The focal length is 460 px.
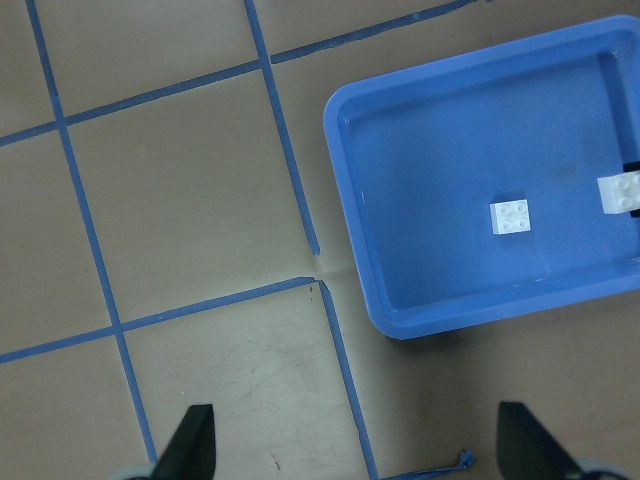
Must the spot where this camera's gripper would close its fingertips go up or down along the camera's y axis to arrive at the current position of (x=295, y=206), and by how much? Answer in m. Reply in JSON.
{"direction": "up", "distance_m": 0.094}

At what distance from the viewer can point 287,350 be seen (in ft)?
1.69

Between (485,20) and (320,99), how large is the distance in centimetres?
19.1

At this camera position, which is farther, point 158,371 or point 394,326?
point 158,371

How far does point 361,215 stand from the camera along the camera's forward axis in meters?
0.50

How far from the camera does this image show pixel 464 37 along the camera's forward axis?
0.49 m

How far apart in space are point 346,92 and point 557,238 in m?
0.27

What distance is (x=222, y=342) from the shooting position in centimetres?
51.9

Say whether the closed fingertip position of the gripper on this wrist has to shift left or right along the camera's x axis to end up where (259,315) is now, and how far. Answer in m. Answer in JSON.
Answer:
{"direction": "left", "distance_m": 0.084}

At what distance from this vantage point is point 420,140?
1.620 ft

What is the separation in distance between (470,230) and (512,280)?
7.0 cm

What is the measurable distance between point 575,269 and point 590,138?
138mm

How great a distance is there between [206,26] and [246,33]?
0.04 metres

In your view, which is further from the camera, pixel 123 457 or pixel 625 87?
pixel 123 457

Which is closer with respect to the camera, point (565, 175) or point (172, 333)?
point (565, 175)

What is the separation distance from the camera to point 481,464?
0.50 m

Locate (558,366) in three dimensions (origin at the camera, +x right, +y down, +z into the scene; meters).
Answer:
(0.250, 0.136, 0.494)

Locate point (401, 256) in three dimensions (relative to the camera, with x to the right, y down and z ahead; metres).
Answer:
(0.084, 0.019, 0.501)

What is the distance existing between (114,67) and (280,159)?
214 millimetres

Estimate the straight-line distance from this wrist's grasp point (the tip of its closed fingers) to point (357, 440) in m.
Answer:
0.39

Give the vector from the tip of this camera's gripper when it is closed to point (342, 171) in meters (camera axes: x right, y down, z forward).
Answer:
(0.007, -0.128, 0.312)

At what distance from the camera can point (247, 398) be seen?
0.52 metres

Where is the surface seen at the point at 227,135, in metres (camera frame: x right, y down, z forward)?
(-0.107, -0.114, 0.510)

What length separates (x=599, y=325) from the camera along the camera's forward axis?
0.49 metres

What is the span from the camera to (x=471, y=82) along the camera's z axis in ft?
1.59
